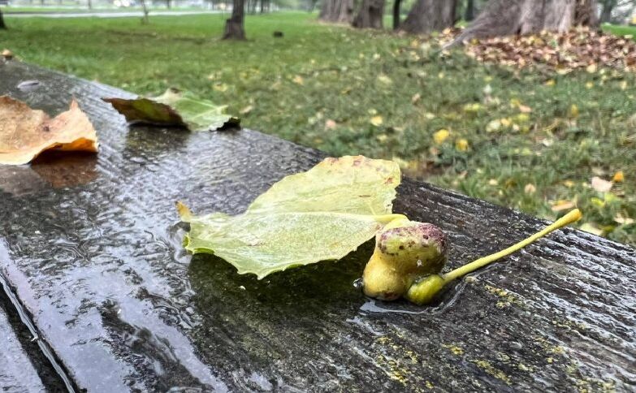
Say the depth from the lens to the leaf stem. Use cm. 15.9
